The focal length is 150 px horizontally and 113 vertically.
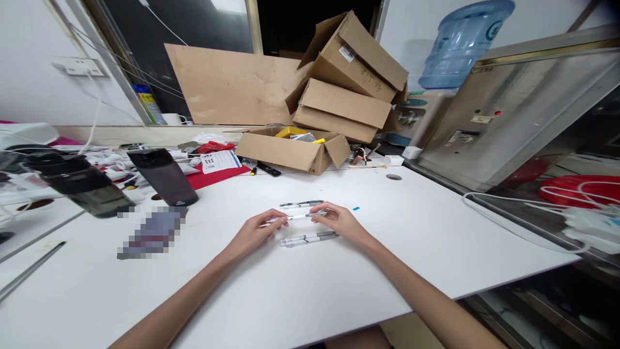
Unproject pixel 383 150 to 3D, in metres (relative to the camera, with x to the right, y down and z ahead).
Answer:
(0.475, -0.205, 1.073)

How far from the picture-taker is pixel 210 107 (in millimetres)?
954

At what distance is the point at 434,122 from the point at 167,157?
3.829 feet

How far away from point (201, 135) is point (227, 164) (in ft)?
1.348

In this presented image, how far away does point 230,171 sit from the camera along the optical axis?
671 millimetres

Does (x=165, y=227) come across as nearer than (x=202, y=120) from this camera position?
Yes

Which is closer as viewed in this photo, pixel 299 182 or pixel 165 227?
pixel 165 227

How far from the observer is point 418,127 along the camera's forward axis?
917 millimetres

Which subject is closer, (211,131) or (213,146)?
(213,146)

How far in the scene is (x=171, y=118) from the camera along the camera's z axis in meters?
0.964

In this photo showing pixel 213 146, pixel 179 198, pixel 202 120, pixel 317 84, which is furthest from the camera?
pixel 202 120

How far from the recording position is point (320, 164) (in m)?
0.654

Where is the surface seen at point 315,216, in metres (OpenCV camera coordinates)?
(-0.003, 0.135, 0.355)

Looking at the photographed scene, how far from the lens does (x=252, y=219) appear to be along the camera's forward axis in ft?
1.077

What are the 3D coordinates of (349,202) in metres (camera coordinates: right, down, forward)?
(0.112, 0.136, 0.515)

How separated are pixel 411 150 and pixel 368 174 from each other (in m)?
0.348

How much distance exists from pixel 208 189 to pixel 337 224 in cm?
50.3

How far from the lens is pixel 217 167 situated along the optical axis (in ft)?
2.241

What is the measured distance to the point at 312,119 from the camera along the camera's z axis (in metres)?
0.790

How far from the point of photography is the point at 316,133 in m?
0.832

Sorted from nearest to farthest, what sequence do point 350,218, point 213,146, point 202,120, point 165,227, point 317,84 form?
point 350,218, point 165,227, point 317,84, point 213,146, point 202,120

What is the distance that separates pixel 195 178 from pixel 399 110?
1.214 m

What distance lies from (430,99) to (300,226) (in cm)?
106.5
